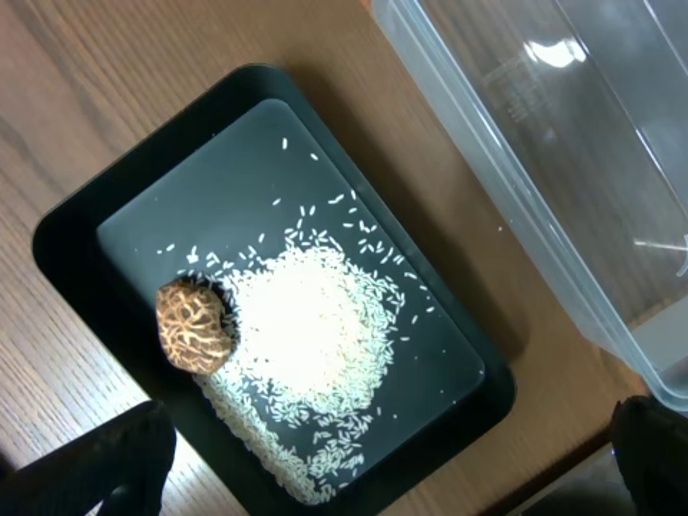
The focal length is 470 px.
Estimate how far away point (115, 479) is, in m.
0.076
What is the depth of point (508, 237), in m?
0.332
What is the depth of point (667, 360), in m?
0.271
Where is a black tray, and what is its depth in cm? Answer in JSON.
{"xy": [185, 194], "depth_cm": 31.3}
